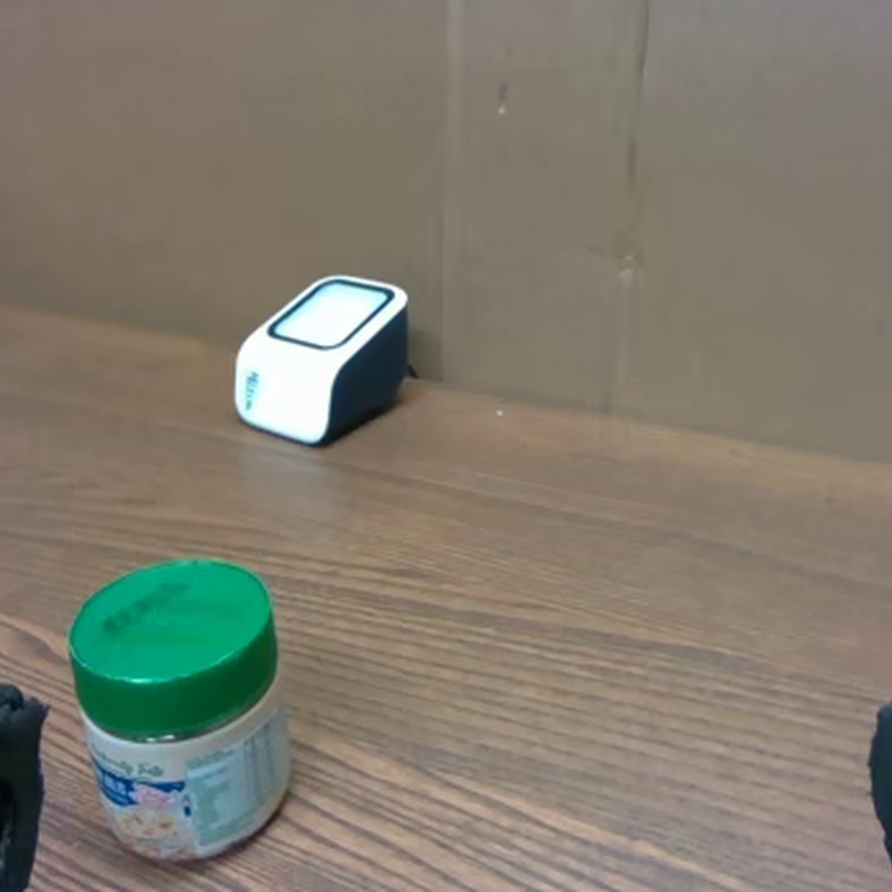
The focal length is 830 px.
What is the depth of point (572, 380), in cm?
65.6
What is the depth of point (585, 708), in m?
0.359
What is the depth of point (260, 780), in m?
0.285
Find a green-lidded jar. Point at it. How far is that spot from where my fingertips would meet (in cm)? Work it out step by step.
Where the fingertips would meet: pixel (475, 732), depth ≈ 9.5 cm
Green-lidded jar: pixel (173, 647), depth ≈ 26.4 cm
Forward = object depth - fingertip depth = 26.4 - 9.5 = 16.9 cm
Right of the fingertips ≈ -9.7 cm
Down from the fingertips ≈ 3.5 cm
Total distance = sqrt(forward^2 + right^2 + down^2) = sqrt(16.9^2 + (-9.7)^2 + 3.5^2) = 19.8 cm
